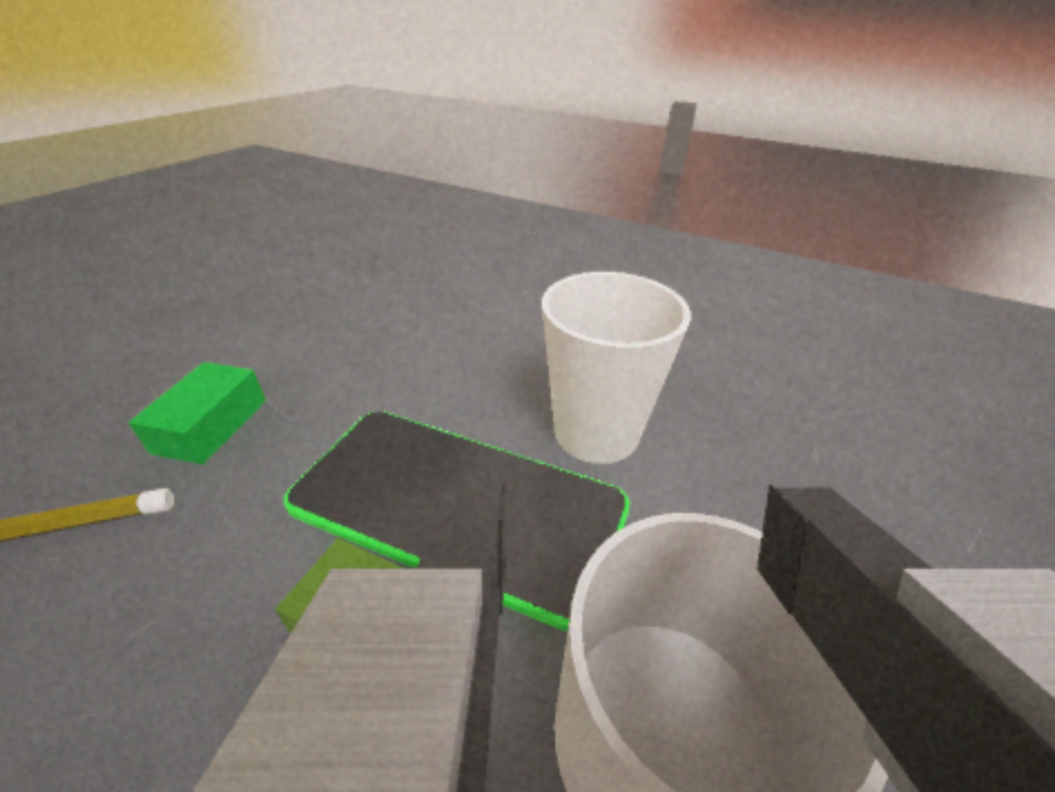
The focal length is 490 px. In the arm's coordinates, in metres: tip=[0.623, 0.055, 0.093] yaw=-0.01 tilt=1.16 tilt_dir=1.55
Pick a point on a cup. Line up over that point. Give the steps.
Cup: at (607, 373)
Spot straight below the gripper: (592, 687)
Error right in the picture ≈ 0.011 m
Error up in the picture ≈ 0.107 m
Picture right, in the arm's axes = (cos(yaw), sin(yaw)) = (cos(-0.01), sin(-0.01)) = (1.000, -0.010)
Picture up, in the arm's axes = (-sin(yaw), cos(yaw)) = (0.010, 1.000)
Move = error right × picture right + error up × picture up = 0.011 × (1.000, -0.010) + 0.107 × (0.010, 1.000) = (0.012, 0.107) m
Goal = tip + move = (0.623, 0.055) + (0.012, 0.107) = (0.635, 0.162) m
Length of the move = √(0.012² + 0.107²) = 0.108 m
Lined up already (within 0.02 m)? 0.108 ≥ 0.02, so no
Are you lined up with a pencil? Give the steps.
Pencil: at (43, 523)
Spot straight below the gripper: (592, 687)
Error right in the picture ≈ -0.248 m
Error up in the picture ≈ 0.066 m
Picture right, in the arm's axes = (cos(yaw), sin(yaw)) = (cos(-0.01), sin(-0.01)) = (1.000, -0.010)
Picture up, in the arm's axes = (-sin(yaw), cos(yaw)) = (0.010, 1.000)
Move = error right × picture right + error up × picture up = -0.248 × (1.000, -0.010) + 0.066 × (0.010, 1.000) = (-0.247, 0.068) m
Goal = tip + move = (0.623, 0.055) + (-0.247, 0.068) = (0.376, 0.123) m
Length of the move = √((-0.247)² + 0.068²) = 0.256 m
Lined up (within 0.02 m)? 0.256 ≥ 0.02, so no
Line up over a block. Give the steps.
Block: at (199, 413)
Spot straight below the gripper: (592, 687)
Error right in the picture ≈ -0.200 m
Error up in the picture ≈ 0.125 m
Picture right, in the arm's axes = (cos(yaw), sin(yaw)) = (cos(-0.01), sin(-0.01)) = (1.000, -0.010)
Picture up, in the arm's axes = (-sin(yaw), cos(yaw)) = (0.010, 1.000)
Move = error right × picture right + error up × picture up = -0.200 × (1.000, -0.010) + 0.125 × (0.010, 1.000) = (-0.199, 0.127) m
Goal = tip + move = (0.623, 0.055) + (-0.199, 0.127) = (0.424, 0.182) m
Length of the move = √((-0.199)² + 0.127²) = 0.236 m
Lined up already (within 0.02 m)? 0.236 ≥ 0.02, so no
